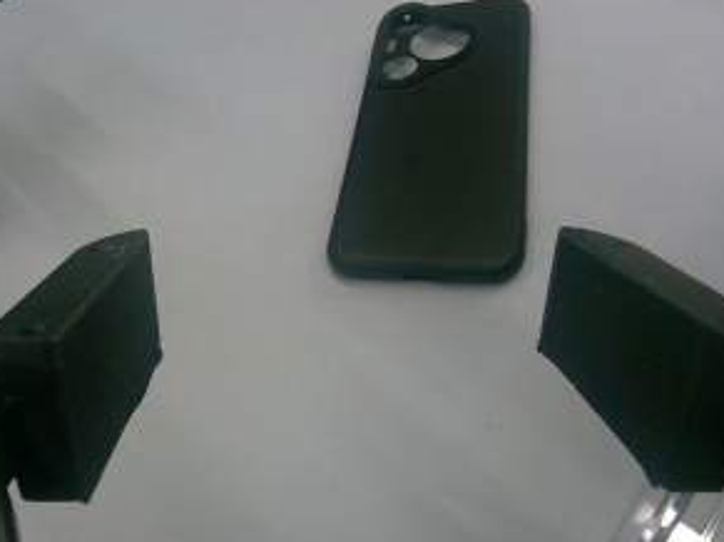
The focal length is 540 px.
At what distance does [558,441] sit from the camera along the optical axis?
0.177m

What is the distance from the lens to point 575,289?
9.7 centimetres

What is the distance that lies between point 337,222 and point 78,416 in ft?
0.552

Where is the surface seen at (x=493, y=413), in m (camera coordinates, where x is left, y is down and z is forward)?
(-0.044, 0.048, 0.185)

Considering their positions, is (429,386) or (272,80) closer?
(429,386)

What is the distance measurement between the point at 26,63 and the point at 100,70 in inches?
3.25

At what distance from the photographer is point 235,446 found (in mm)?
197

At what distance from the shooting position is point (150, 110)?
31.7 centimetres

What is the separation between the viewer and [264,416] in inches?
7.92

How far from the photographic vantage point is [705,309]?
0.078m

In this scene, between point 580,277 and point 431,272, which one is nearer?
point 580,277

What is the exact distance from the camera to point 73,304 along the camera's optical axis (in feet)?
0.236

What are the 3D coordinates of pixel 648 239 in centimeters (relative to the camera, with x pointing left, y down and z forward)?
(-10.4, -1.1, 20.7)

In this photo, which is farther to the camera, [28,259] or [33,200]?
[33,200]

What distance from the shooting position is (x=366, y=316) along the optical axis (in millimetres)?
214

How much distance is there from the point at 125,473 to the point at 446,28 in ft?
0.838

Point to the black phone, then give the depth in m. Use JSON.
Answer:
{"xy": [439, 135], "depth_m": 0.242}

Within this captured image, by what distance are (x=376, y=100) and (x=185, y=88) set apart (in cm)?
13.1
